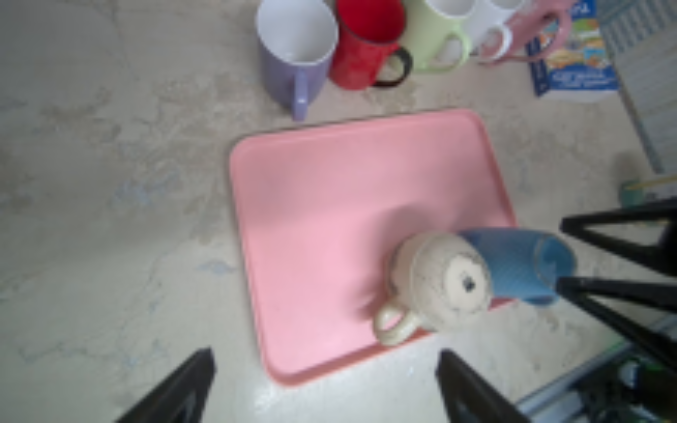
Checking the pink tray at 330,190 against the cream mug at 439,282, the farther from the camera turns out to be the pink tray.
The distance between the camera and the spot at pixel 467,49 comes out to 287 mm.
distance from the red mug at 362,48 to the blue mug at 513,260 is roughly 267 mm
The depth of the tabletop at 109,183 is 263 mm.
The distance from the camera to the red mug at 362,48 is 270 mm.
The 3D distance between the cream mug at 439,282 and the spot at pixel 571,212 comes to 347 mm.
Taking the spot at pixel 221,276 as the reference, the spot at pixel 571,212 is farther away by 120 mm.
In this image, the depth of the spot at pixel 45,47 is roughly 277 mm.
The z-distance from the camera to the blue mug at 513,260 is 240 mm.
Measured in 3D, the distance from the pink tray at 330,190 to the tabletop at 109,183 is 250 mm.
